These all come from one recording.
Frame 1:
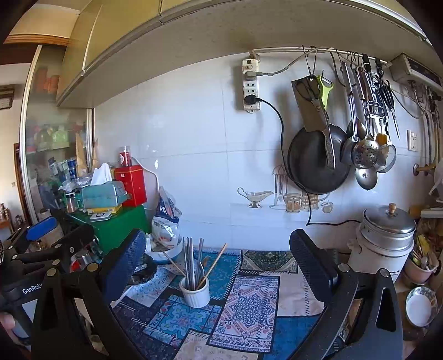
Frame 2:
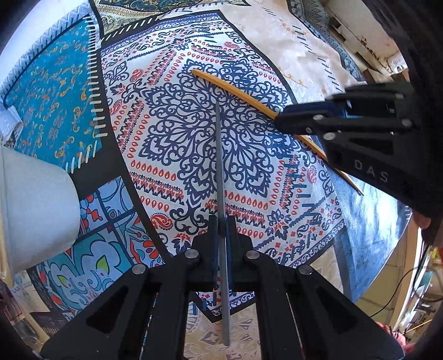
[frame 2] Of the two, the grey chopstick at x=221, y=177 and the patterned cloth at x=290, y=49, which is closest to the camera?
The grey chopstick.

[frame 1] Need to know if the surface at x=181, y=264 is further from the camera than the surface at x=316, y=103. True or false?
True.

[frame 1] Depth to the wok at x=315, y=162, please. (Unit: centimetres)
45.6 cm.

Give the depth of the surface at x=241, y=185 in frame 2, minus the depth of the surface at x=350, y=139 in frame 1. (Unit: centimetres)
-25.4 cm.

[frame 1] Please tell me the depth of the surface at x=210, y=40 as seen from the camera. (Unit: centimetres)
41.6 cm.

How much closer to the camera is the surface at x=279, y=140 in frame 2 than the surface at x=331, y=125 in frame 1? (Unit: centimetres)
26.9 cm.

